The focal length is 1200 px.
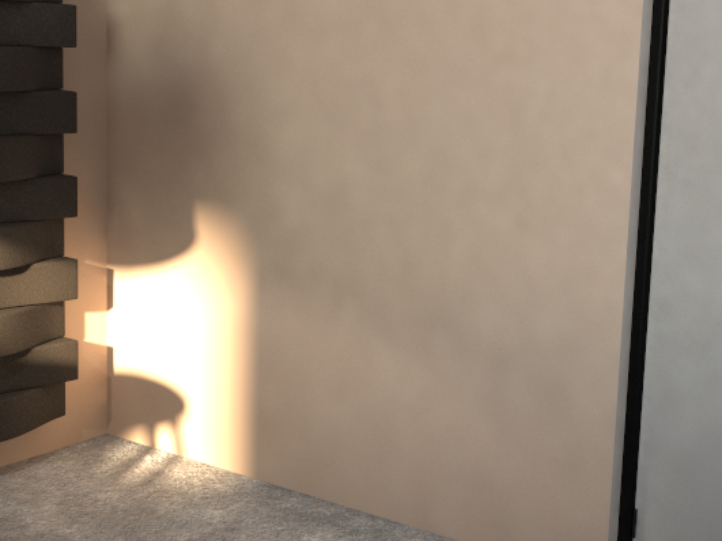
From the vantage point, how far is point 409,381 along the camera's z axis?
2.65 m

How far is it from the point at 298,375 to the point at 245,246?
33 centimetres

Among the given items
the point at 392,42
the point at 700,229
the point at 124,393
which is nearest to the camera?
the point at 700,229

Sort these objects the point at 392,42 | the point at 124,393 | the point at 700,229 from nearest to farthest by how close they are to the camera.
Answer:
the point at 700,229 < the point at 392,42 < the point at 124,393

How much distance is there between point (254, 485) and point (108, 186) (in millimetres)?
850

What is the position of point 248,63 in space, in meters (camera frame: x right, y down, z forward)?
(-0.25, -0.48, 2.83)

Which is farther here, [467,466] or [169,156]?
[169,156]

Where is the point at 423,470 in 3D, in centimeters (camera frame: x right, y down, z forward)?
(14, 44, 266)

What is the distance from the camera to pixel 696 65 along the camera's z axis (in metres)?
2.17

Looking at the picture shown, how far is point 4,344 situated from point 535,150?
52.1 inches

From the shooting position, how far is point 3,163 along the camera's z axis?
284 centimetres

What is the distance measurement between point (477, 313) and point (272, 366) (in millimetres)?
612

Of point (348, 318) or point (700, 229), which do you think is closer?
point (700, 229)

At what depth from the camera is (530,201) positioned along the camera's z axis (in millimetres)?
2388

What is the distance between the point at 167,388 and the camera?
3.15 m

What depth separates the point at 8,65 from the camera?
282cm

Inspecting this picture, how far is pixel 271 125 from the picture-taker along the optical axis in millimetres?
2810

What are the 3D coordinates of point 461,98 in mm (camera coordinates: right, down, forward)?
(205, -354, 2462)

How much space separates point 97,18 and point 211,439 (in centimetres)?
107

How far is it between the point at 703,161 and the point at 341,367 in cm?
99

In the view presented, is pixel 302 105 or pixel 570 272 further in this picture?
pixel 302 105

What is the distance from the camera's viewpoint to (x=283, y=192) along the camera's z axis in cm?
281

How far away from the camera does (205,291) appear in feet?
9.90
